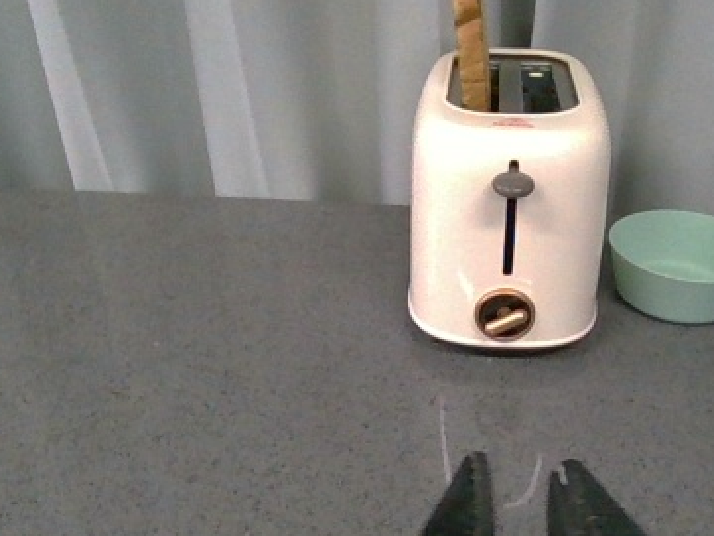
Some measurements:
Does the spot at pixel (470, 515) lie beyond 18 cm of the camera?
Nope.

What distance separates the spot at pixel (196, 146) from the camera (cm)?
81 cm.

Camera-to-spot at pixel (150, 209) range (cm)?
81 cm.

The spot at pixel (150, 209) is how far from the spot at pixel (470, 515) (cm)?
76 cm.

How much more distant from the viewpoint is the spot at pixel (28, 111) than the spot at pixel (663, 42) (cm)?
17 cm.

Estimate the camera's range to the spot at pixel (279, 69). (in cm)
74 cm.

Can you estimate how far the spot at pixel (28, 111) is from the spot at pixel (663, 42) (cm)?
61 cm.

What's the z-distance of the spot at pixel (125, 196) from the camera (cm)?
84 cm.

